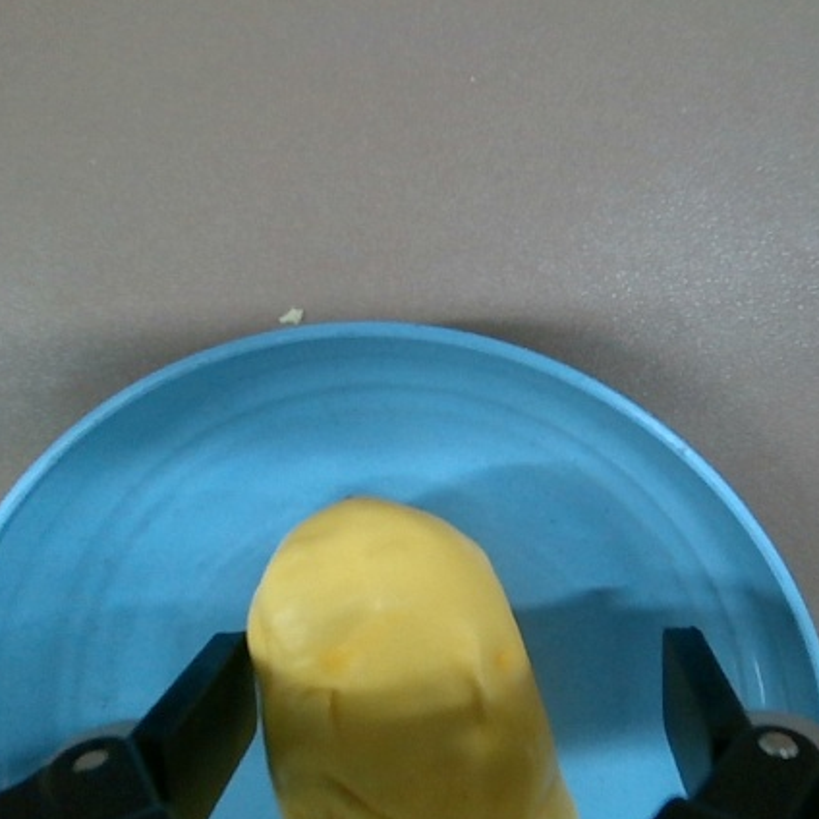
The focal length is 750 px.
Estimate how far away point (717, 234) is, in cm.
17.2
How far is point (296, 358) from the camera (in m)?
0.164
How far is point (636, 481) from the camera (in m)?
0.165
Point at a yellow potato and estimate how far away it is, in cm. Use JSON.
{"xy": [408, 734], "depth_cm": 13.2}
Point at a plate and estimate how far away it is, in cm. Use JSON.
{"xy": [132, 541], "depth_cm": 17.2}
